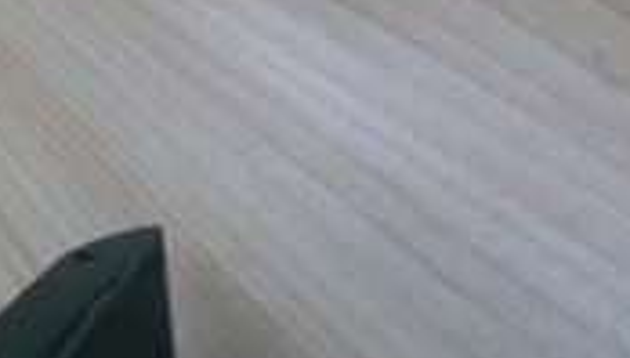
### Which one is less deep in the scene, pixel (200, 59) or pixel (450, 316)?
pixel (450, 316)

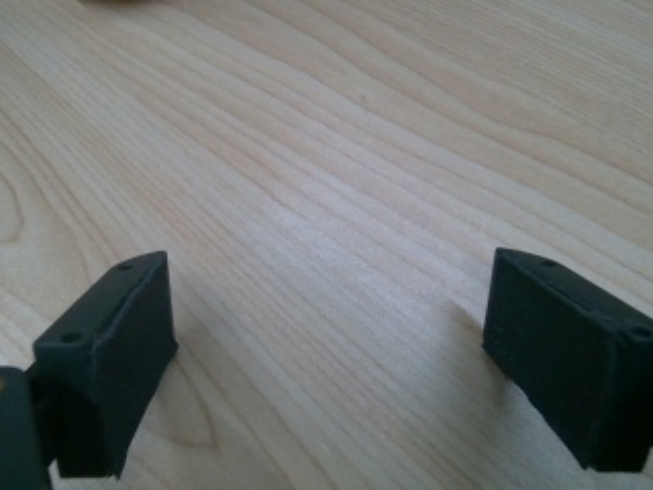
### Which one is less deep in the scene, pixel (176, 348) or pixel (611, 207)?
pixel (176, 348)

